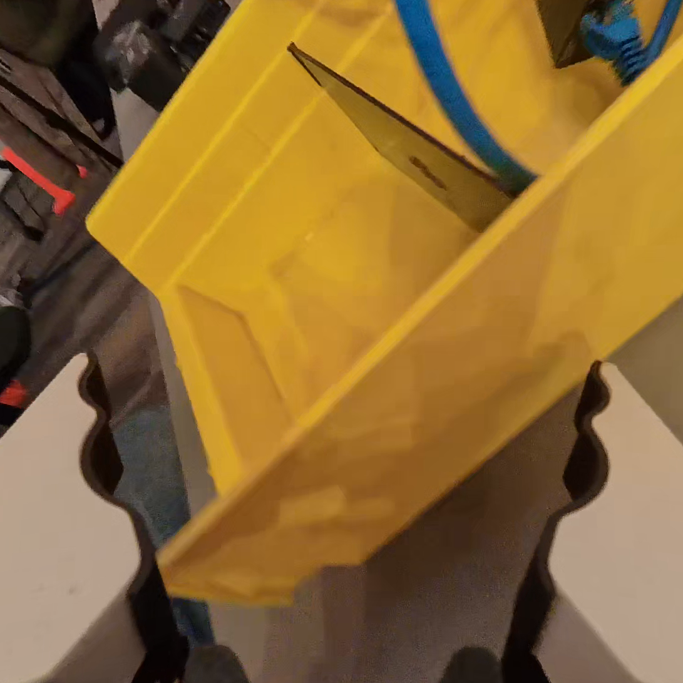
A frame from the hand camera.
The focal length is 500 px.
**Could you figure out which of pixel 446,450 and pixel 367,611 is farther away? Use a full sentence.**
Depth comparison of pixel 446,450 and pixel 367,611: the farther is pixel 367,611.

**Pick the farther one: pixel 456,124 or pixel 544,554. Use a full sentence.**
Comparing how far pixel 456,124 and pixel 544,554 are from the camera, the farther is pixel 456,124.

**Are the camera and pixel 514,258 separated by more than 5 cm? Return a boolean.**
True

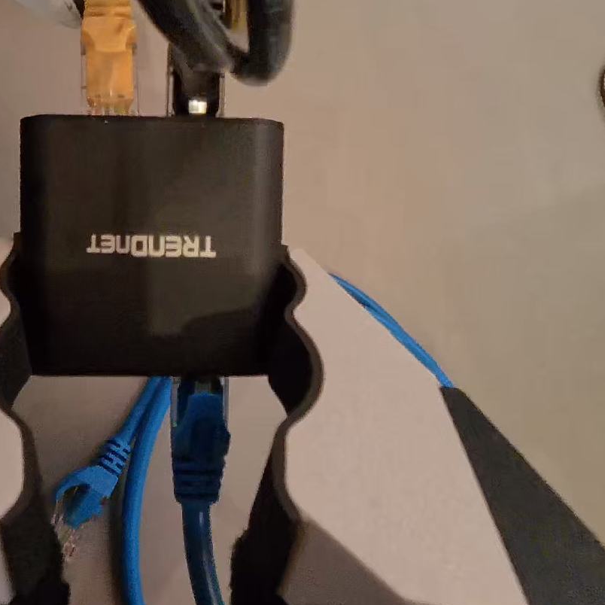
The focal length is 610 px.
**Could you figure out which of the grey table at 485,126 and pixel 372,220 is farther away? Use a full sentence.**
Depth comparison of the grey table at 485,126 and pixel 372,220: the farther is the grey table at 485,126.

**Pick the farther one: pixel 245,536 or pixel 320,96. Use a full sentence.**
Comparing how far pixel 245,536 and pixel 320,96 are from the camera, the farther is pixel 320,96.

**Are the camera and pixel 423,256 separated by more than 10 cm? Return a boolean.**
True

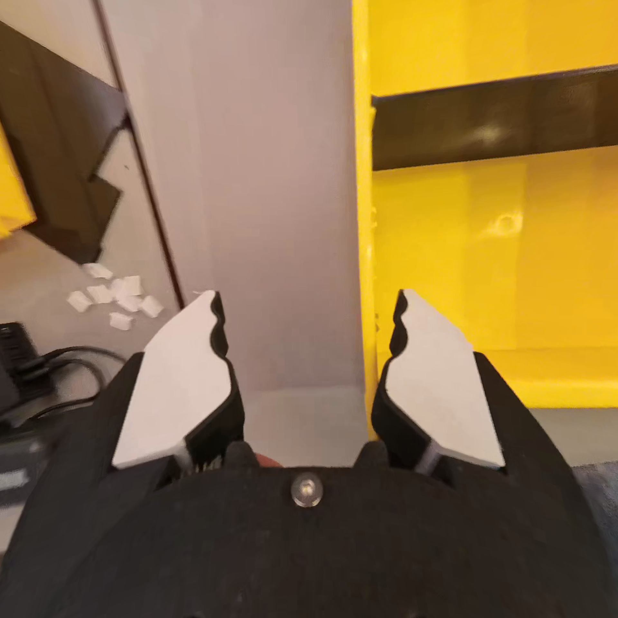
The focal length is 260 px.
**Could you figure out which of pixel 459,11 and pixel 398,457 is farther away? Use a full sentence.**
Depth comparison of pixel 459,11 and pixel 398,457: the farther is pixel 459,11.

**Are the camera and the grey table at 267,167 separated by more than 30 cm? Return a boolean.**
False

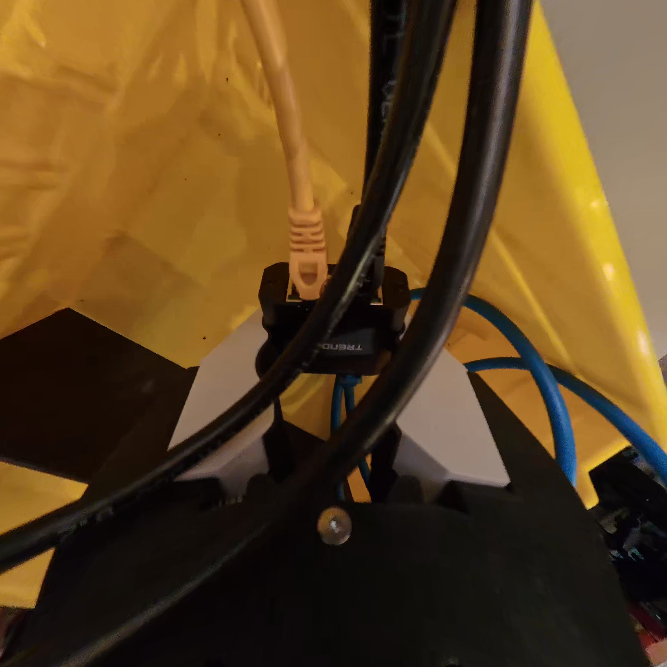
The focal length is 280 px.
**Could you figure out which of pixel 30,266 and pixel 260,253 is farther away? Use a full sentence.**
Depth comparison of pixel 30,266 and pixel 260,253: the farther is pixel 260,253.

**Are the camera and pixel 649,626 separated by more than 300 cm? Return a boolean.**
False

